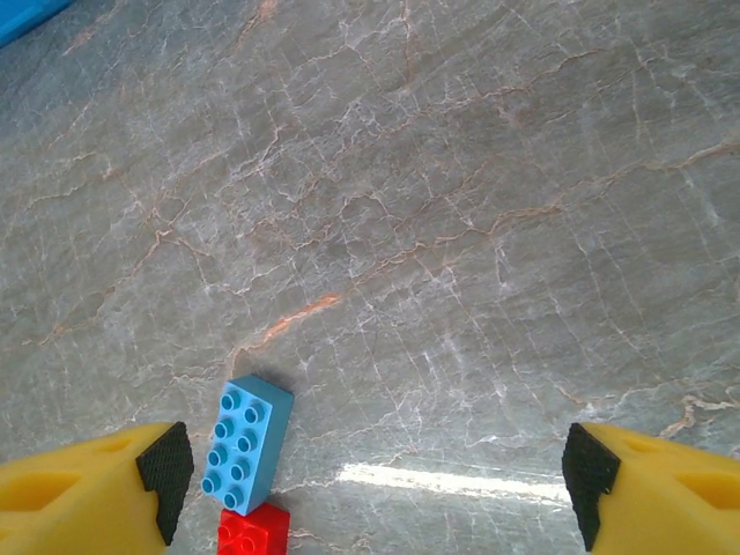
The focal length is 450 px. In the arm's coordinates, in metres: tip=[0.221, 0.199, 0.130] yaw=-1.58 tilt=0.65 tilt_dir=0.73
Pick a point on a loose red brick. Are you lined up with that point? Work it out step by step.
Loose red brick: at (256, 534)
Going straight down, the gripper lands at: (497, 357)
Offset right in the image ≈ -0.117 m
Offset up in the image ≈ -0.096 m
Image right, in the arm's axes = (cos(yaw), sin(yaw)) = (cos(-1.58), sin(-1.58)) = (-0.009, -1.000)
Image up, in the arm's axes = (-sin(yaw), cos(yaw)) = (1.000, -0.009)
Move = offset right × image right + offset up × image up = -0.117 × (-0.009, -1.000) + (-0.096) × (1.000, -0.009) = (-0.095, 0.118) m
New position = tip + move = (0.221, 0.199) + (-0.095, 0.118) = (0.126, 0.317) m
Distance to move = √((-0.095)² + 0.118²) = 0.151 m
Lined up (within 0.02 m)? 0.151 ≥ 0.02, so no
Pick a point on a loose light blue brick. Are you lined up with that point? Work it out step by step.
Loose light blue brick: at (245, 445)
Going straight down, the gripper lands at: (497, 357)
Offset right in the image ≈ -0.122 m
Offset up in the image ≈ -0.051 m
Image right, in the arm's axes = (cos(yaw), sin(yaw)) = (cos(-1.58), sin(-1.58)) = (-0.009, -1.000)
Image up, in the arm's axes = (-sin(yaw), cos(yaw)) = (1.000, -0.009)
Move = offset right × image right + offset up × image up = -0.122 × (-0.009, -1.000) + (-0.051) × (1.000, -0.009) = (-0.050, 0.122) m
New position = tip + move = (0.221, 0.199) + (-0.050, 0.122) = (0.171, 0.321) m
Distance to move = √((-0.050)² + 0.122²) = 0.132 m
Lined up (within 0.02 m)? 0.132 ≥ 0.02, so no
